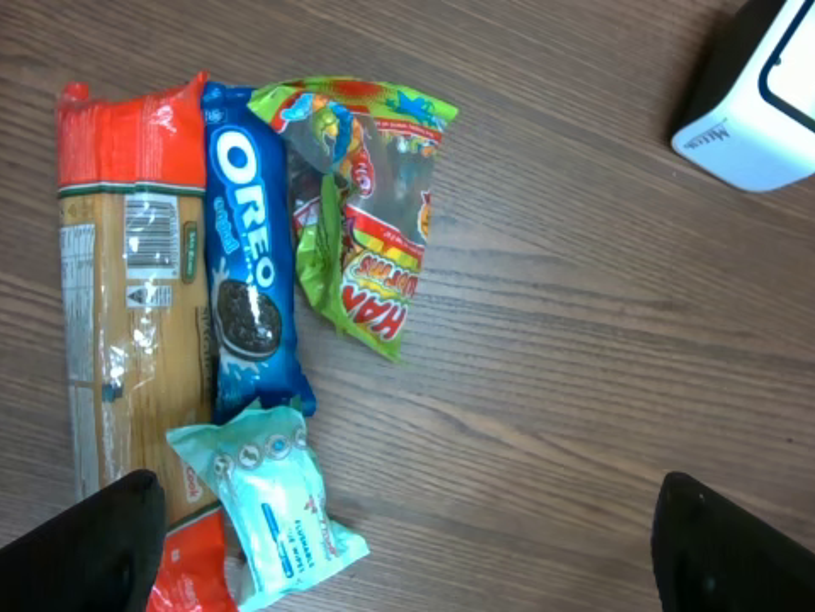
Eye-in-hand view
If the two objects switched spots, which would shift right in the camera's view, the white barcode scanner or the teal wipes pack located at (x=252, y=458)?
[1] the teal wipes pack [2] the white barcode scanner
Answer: 1
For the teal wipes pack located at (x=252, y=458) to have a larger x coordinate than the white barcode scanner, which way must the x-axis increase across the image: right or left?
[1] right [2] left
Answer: 2
